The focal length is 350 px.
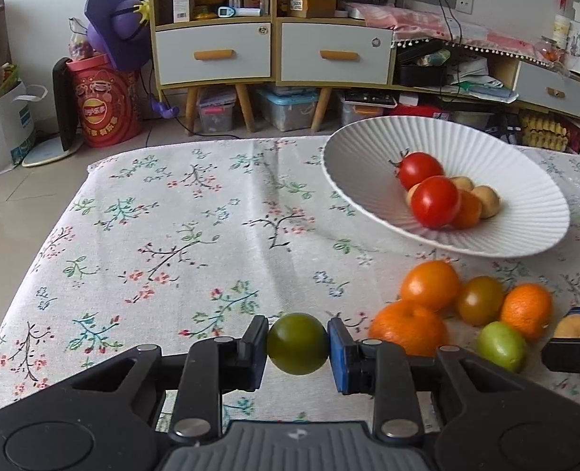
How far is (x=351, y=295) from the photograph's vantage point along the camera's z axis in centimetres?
21.6

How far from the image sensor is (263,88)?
1167mm

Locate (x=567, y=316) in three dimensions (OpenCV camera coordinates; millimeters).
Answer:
(150, 43, 143)

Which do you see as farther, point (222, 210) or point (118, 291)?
point (222, 210)

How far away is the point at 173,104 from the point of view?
1143mm

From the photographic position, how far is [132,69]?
1041mm

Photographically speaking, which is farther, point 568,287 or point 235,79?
point 235,79

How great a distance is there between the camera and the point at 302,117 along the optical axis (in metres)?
1.20

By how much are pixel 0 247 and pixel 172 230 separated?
87.6cm

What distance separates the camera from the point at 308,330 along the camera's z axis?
0.14 m

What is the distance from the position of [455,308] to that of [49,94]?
1.59m

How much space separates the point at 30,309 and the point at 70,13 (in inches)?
55.70

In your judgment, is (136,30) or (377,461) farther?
(136,30)

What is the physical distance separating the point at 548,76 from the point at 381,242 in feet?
4.67

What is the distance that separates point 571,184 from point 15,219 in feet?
4.30

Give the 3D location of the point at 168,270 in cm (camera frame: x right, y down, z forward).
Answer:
(-8.3, 2.3, 22.9)

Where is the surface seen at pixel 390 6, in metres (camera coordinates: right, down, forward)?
(0.388, -0.904, 1.131)

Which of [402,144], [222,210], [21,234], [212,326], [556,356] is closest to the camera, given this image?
[556,356]

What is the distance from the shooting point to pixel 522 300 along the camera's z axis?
171mm

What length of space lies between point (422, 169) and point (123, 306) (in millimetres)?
245

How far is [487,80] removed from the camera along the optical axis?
1.09m

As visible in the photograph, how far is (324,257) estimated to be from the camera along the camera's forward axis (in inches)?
9.29

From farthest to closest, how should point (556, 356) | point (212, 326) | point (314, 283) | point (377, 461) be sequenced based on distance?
1. point (314, 283)
2. point (212, 326)
3. point (556, 356)
4. point (377, 461)
